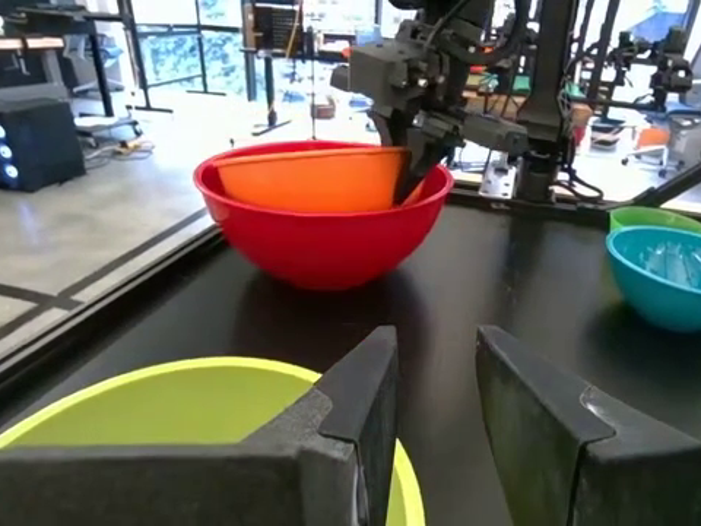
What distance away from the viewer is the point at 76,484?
0.04m

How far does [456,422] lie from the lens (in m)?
0.32

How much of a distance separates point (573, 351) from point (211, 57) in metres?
4.56

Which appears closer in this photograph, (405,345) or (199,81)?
(405,345)

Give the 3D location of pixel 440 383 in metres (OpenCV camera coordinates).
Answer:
(0.070, 0.094, 0.363)

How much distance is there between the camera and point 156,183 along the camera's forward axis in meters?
3.10

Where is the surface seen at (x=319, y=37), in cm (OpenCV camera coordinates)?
(-23.8, -175.4, 371.3)

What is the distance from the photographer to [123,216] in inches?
100.05

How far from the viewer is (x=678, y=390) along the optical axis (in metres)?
0.35

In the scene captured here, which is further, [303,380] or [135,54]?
[135,54]

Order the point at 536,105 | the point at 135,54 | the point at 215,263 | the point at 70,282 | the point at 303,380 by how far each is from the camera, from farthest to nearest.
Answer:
the point at 135,54
the point at 70,282
the point at 536,105
the point at 215,263
the point at 303,380

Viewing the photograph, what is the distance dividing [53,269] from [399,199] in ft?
6.48

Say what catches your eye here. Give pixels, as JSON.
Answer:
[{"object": "orange bowl", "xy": [308, 180]}]

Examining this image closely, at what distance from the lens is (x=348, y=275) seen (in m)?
0.43

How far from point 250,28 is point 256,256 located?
3.77 m

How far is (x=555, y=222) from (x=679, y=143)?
3.53 metres

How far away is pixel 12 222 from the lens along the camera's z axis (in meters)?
2.42

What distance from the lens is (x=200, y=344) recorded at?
40.1 cm
